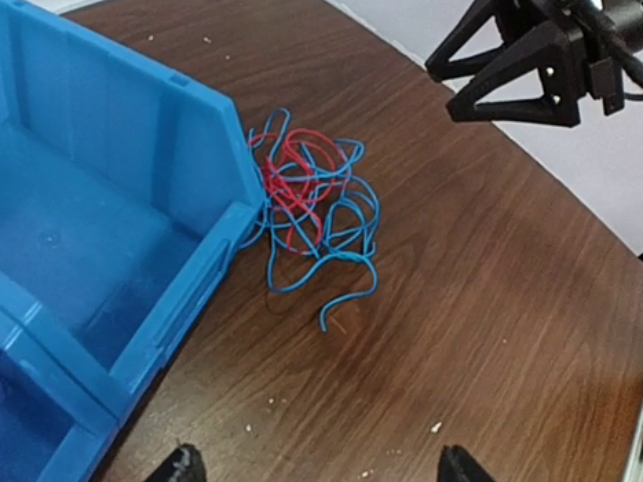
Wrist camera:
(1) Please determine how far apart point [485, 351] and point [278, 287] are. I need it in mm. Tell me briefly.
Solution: Around 165 mm, point to point.
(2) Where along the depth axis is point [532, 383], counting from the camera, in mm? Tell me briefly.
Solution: Looks like 331 mm.
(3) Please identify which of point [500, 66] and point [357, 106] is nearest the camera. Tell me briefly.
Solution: It's point [500, 66].
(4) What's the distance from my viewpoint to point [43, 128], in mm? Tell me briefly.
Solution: Estimated at 293 mm.
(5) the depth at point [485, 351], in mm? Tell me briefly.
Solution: The camera is 334 mm from point [485, 351].
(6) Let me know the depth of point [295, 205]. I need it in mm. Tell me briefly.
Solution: The camera is 347 mm from point [295, 205].
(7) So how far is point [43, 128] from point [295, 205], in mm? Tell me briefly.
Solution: ~201 mm
